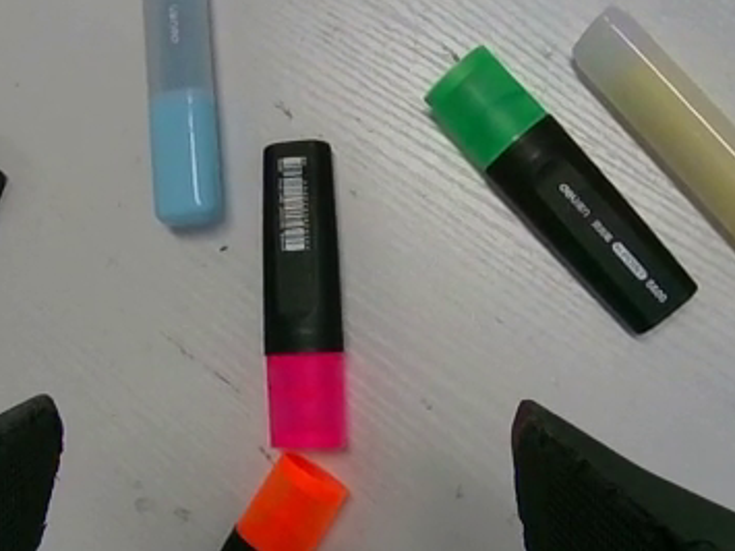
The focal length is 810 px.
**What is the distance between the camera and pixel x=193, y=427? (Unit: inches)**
11.5 inches

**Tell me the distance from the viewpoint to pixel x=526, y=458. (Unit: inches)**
5.5 inches

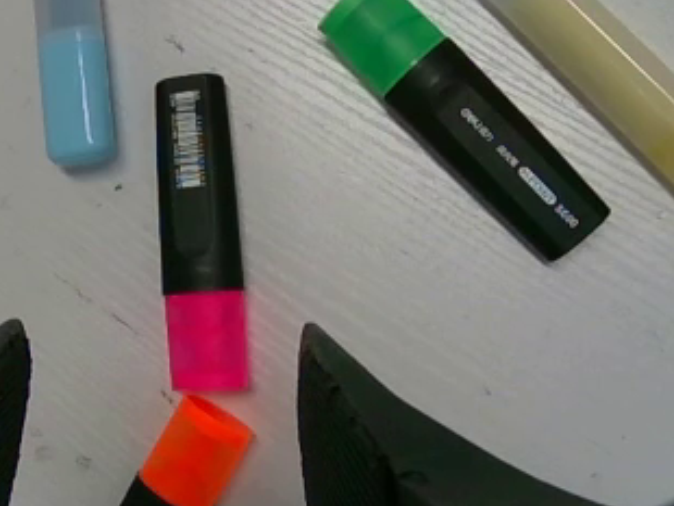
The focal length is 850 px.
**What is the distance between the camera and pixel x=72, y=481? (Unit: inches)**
11.5 inches

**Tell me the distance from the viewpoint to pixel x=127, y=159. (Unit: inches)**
11.6 inches

